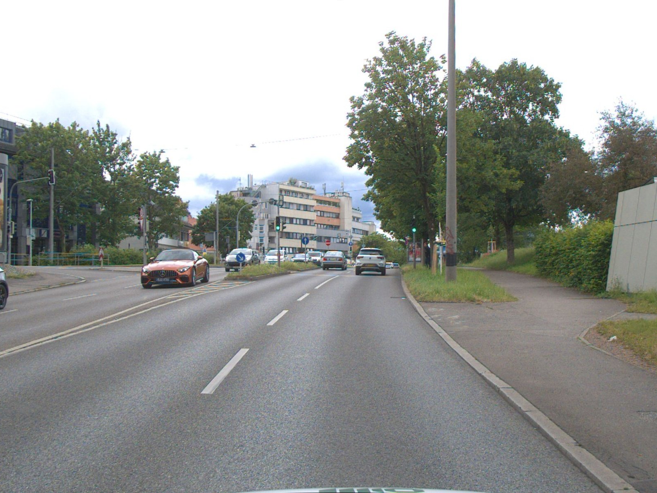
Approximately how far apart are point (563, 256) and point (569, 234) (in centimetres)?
96

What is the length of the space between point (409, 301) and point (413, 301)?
0.88 meters

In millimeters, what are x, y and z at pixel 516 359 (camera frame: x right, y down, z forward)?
(2555, 1456, 8969)

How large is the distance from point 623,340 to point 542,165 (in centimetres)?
2808

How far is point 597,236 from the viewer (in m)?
22.2

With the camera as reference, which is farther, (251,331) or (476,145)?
(476,145)

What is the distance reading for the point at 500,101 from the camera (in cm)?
4023

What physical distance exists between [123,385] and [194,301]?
10.5 metres

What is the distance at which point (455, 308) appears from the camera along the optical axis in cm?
1639

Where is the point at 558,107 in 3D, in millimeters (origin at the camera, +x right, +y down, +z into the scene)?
(14396, -8259, 41288)

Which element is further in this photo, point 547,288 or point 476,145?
point 476,145

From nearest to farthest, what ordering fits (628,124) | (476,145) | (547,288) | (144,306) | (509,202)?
(144,306)
(547,288)
(628,124)
(476,145)
(509,202)

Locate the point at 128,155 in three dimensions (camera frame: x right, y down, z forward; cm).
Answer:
(-2155, -937, 7178)

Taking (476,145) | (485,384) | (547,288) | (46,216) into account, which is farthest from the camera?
(46,216)

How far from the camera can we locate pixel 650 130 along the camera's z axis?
27.5m

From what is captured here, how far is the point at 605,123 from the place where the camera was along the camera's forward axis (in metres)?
27.2

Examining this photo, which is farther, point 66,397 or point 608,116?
point 608,116

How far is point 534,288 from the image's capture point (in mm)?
23857

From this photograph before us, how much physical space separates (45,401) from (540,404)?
4.77 metres

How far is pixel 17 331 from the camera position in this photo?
11.9 meters

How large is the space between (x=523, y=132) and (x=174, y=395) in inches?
1481

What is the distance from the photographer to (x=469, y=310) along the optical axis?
52.0 ft

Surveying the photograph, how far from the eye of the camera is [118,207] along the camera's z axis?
72.8 m
